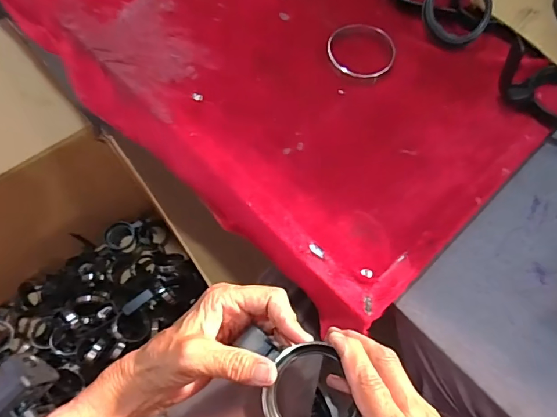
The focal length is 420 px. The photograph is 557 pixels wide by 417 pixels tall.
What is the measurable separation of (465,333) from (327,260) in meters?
0.140

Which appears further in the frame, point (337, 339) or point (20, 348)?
point (20, 348)

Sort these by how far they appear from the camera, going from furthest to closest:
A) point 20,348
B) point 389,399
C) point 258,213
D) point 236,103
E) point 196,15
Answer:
point 20,348, point 196,15, point 236,103, point 258,213, point 389,399

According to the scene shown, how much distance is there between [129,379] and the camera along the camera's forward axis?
31.0cm

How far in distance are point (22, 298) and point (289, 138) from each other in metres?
0.949

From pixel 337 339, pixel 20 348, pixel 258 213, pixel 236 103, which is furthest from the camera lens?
pixel 20 348

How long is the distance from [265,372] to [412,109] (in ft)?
0.994

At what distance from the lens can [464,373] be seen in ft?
1.129

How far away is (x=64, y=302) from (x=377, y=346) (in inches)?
37.60

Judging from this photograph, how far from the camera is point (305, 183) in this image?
1.309ft

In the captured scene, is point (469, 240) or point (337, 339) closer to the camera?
point (337, 339)

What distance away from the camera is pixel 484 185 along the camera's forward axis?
0.394 meters

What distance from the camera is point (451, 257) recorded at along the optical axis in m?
0.379

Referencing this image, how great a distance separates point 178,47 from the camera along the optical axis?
18.02 inches

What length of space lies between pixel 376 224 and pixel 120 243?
870 mm

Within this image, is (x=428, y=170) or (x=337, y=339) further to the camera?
(x=428, y=170)

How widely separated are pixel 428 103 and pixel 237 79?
0.200 metres

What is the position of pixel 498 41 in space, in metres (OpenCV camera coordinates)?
(0.247, -0.187, 0.460)

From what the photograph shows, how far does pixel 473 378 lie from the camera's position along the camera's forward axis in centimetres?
34.1

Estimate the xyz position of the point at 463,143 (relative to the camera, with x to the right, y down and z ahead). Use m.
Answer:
(0.191, -0.067, 0.419)

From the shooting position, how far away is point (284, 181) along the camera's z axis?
0.399 metres

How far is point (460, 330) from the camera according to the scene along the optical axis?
13.94 inches

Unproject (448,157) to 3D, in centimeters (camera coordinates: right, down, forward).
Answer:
(17.2, -5.2, 41.2)
